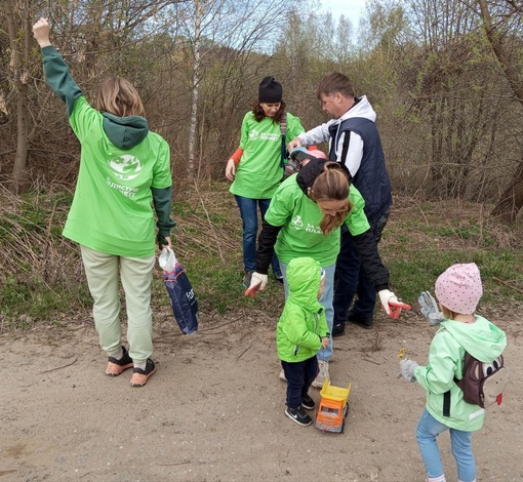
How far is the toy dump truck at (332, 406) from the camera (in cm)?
298.8
